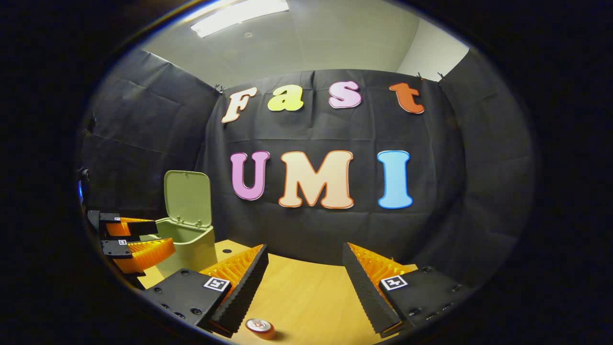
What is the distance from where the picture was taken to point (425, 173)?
548 millimetres

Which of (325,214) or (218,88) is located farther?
(218,88)

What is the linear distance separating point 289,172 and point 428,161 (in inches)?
26.83

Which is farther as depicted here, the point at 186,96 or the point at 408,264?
the point at 186,96

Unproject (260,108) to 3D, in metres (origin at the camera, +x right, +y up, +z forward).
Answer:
(-0.278, 0.597, 0.904)

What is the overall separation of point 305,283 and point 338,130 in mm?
788

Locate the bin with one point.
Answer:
(191, 240)

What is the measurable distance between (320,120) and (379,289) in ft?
2.741

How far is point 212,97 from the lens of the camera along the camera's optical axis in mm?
1043

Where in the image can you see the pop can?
[260, 327]

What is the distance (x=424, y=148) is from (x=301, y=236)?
0.759 m

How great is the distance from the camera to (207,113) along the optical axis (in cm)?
105.2

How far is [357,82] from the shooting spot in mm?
700

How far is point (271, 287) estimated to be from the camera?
0.466 m

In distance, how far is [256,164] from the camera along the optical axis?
0.850 metres

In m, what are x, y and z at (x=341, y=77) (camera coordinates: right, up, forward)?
(0.239, 0.770, 0.739)

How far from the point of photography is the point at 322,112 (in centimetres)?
75.8

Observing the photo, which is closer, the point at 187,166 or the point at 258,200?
the point at 258,200

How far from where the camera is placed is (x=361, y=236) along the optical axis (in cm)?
63.2
